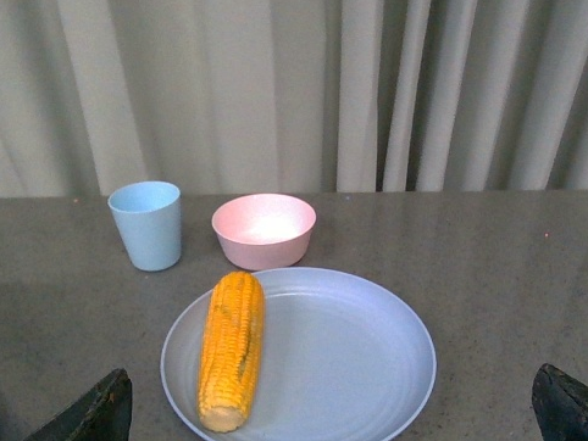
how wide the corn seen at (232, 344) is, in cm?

My estimate is 4.7 cm.

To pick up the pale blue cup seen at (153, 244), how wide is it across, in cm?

roughly 6.6 cm

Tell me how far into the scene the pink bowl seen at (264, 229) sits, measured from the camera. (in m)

The pink bowl seen at (264, 229) sits about 0.602 m away.

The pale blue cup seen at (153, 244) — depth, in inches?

Close to 20.5 in.

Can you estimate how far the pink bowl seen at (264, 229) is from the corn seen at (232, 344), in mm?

Approximately 249 mm.

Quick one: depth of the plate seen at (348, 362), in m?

It's 0.418 m away.

